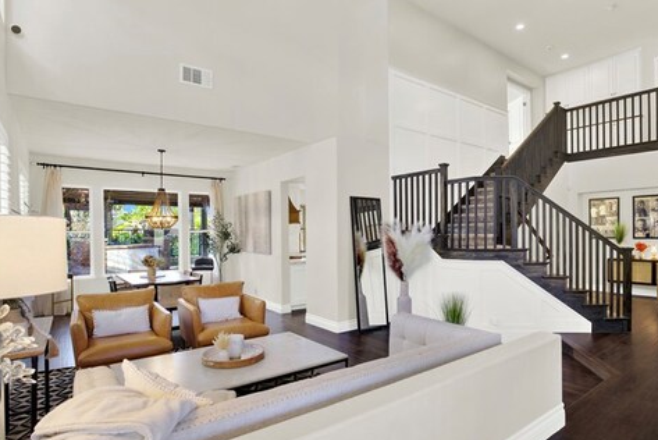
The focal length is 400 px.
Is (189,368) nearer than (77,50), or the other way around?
(189,368)

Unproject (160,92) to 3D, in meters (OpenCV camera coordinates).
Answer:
(-1.81, -1.38, 4.74)

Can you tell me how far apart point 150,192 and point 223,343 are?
19.9 ft

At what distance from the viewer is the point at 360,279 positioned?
5.64 meters

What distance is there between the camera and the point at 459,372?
1864mm

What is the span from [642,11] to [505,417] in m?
8.06

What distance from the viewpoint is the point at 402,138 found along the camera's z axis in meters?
6.38

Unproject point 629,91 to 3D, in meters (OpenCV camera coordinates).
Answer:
(6.48, -2.77, 8.11)

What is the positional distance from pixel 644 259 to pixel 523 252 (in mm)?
4331

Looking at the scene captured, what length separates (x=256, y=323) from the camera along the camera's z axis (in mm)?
4581

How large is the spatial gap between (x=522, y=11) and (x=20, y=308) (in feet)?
26.9

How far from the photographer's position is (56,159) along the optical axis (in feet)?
24.6

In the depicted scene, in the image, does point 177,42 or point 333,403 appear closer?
point 333,403

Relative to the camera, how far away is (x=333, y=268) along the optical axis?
5652 mm

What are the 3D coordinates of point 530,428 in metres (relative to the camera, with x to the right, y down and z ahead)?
(1.26, 1.30, 2.30)

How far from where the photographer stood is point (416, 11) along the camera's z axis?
668 cm

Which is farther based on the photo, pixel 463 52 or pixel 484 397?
pixel 463 52

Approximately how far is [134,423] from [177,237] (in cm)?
783

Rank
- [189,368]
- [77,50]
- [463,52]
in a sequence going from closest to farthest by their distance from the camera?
1. [189,368]
2. [77,50]
3. [463,52]

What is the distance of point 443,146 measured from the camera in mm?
7000

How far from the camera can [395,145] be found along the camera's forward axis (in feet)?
20.6

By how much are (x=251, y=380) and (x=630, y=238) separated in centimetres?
793

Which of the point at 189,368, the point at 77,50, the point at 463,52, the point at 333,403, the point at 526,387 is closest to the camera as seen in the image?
the point at 333,403
